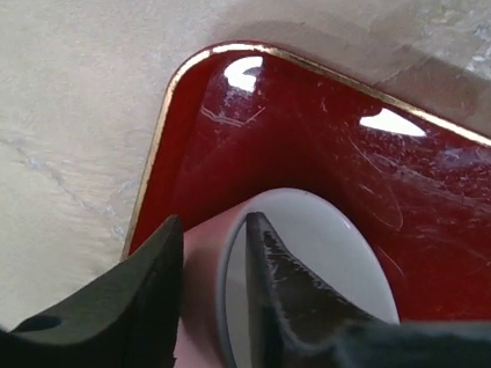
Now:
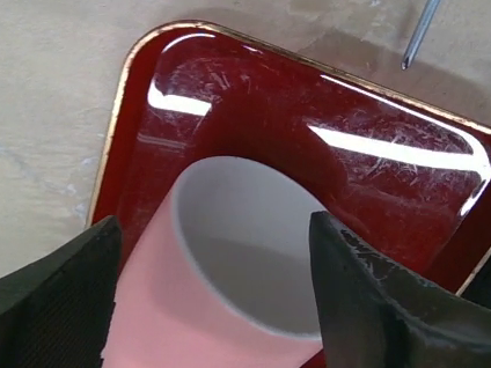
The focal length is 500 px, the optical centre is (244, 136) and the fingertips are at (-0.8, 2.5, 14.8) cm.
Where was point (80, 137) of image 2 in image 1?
[120, 158]
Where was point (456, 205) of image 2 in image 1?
out of view
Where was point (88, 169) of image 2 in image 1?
[128, 192]
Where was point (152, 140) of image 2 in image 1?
[199, 167]
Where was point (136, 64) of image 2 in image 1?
[181, 87]
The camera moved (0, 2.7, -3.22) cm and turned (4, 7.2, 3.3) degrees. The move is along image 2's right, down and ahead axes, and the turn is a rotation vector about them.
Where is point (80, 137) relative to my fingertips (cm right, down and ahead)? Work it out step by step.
In image 1: (120, 158)
Lens distortion: small
Corrected for the turn = (120, 158) rotated by (-4, -7.2, -3.3) degrees = (52, 204)
Shift in y = 204 - 137 = 67 px
Pixels from centre = 204 - 136 = 68 px
Depth = (focal length · move down - pixels from centre · move ahead) / shift = (500 · 2.7 - 68 · (-3.22)) / 67 = (1350 - (-218.96)) / 67 = 1568.96 / 67 = 23.4 cm
Right of the camera = (x - centre x) · depth / focal length = (80 - 244) · 23.4 / 500 = -7.7 cm
Down from the camera = (y - centre y) · depth / focal length = (137 - 136) · 23.4 / 500 = 0.0 cm
From the fingertips = (right, down, depth) - fingertips = (-7.7, 0.0, 23.4) - (-0.8, 2.5, 14.8) = (-6.9, -2.5, 8.6) cm
Would closing now pinch that exact spot? no
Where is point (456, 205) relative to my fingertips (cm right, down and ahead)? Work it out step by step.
In image 1: out of view, so can't triangulate
Depth by eye ≈ 21.8 cm
Right of the camera = (x - centre x) · depth / focal length = (456 - 244) · 21.8 / 500 = 9.2 cm
Down from the camera = (y - centre y) · depth / focal length = (205 - 136) · 21.8 / 500 = 3.0 cm
From the fingertips = (right, down, depth) - fingertips = (9.2, 3.0, 21.8) - (-0.8, 2.5, 14.8) = (10.0, 0.5, 7.0) cm
Would closing now pinch that exact spot? no
